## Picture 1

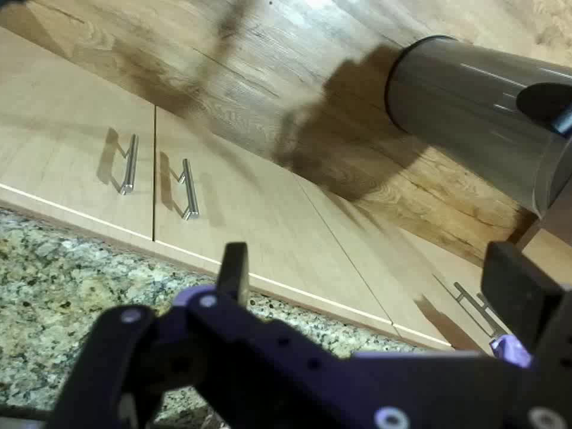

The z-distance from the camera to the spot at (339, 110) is 1.32 meters.
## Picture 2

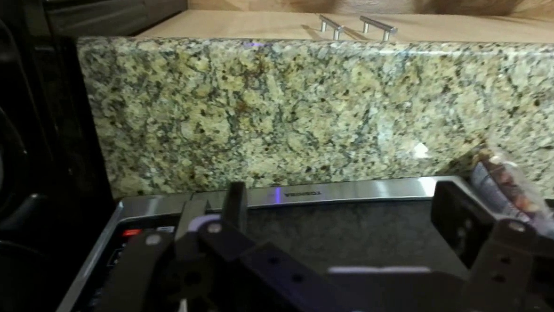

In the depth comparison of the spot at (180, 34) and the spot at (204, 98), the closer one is the spot at (204, 98).
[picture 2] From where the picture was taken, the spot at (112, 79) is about 0.43 meters away.
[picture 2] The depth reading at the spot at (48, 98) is 0.38 meters.
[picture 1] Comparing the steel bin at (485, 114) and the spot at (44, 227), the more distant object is the steel bin at (485, 114).
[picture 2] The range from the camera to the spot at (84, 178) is 0.46 meters.
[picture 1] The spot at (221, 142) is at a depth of 1.18 meters.
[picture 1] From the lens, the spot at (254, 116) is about 1.26 meters away.
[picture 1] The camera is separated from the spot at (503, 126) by 0.86 meters.
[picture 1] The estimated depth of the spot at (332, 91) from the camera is 1.28 meters.
